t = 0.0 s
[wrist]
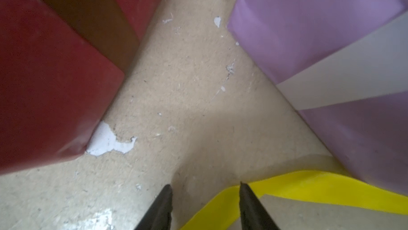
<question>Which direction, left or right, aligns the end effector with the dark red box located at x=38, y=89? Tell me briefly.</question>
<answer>Left, that's it.</answer>
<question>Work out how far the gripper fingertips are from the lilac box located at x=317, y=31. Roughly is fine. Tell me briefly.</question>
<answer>About 0.10 metres straight-line.</answer>
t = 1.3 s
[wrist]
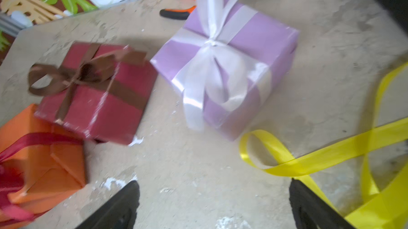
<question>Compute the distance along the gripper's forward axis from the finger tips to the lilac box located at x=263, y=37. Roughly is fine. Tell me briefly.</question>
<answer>That'd be 0.11 metres.</answer>
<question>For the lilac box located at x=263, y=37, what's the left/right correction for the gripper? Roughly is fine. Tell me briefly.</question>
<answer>0.05 metres right or so.</answer>
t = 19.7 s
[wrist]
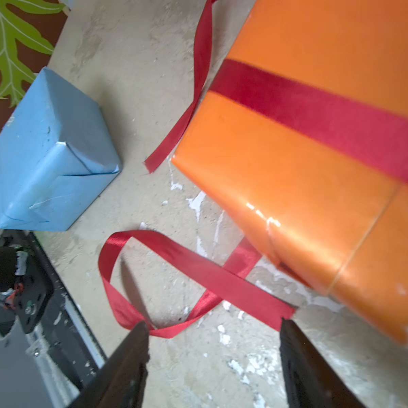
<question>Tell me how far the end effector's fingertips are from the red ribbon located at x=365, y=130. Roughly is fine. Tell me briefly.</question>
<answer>approx 0.10 metres</answer>
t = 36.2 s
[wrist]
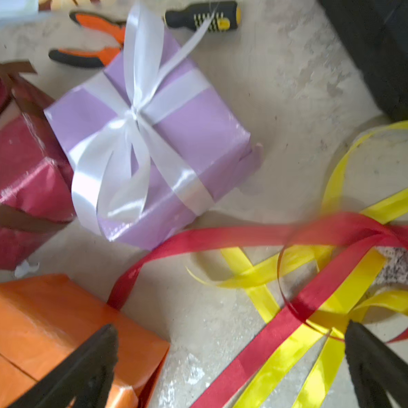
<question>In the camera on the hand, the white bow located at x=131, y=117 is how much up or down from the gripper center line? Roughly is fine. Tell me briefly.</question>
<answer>0.06 metres up relative to the gripper axis.</answer>
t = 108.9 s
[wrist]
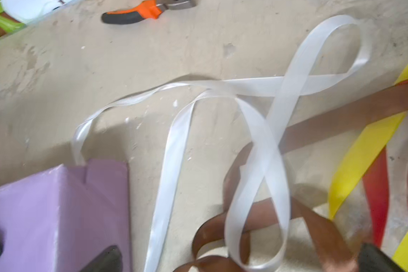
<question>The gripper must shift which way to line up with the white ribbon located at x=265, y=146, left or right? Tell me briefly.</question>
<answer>Right.</answer>
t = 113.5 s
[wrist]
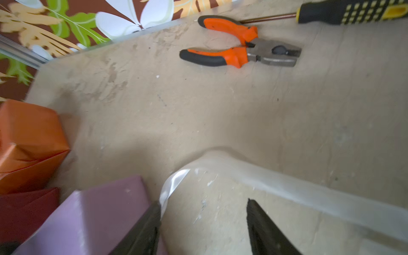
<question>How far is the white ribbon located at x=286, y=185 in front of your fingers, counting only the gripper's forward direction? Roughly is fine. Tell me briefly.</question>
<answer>Around 0.04 metres to go.</answer>
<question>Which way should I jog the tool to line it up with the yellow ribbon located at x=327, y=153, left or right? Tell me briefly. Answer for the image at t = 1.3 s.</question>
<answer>I'm going with right.</answer>
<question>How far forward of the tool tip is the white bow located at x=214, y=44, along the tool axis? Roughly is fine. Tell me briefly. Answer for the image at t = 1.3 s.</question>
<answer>0.12 metres along the approach axis.</answer>
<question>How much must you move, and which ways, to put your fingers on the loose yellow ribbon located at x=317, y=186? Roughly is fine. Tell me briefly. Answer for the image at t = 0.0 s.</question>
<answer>Go 0.07 metres right, 0.00 metres up and 0.00 metres forward.</answer>
